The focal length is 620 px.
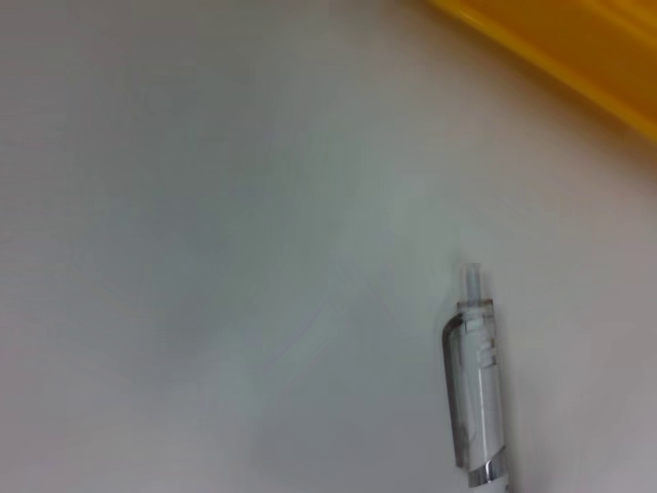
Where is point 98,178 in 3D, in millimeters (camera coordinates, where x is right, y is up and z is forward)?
(-77, 23, 202)

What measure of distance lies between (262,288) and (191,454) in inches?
2.17

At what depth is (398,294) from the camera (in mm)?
195

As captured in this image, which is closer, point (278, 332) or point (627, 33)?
point (627, 33)

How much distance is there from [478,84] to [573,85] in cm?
4.1

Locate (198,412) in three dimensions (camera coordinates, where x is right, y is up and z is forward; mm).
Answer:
(-42, -51, 193)

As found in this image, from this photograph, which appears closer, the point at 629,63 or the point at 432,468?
the point at 629,63

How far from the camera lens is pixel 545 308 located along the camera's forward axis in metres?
0.193

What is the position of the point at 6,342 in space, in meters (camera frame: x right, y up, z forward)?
(-0.104, -0.030, 0.198)

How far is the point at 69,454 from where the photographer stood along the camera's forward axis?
0.194 metres

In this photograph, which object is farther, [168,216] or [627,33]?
[168,216]

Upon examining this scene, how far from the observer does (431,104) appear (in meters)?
0.201

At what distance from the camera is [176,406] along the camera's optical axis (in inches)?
7.64

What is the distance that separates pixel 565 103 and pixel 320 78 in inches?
3.09

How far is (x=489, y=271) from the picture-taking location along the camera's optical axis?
0.195 metres

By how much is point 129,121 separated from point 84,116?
0.049 ft

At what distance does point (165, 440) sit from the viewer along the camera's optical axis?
193 millimetres

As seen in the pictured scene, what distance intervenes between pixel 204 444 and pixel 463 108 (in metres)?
0.133

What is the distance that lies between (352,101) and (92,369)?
0.118 m

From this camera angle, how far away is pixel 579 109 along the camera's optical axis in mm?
199

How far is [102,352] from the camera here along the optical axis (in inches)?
7.74
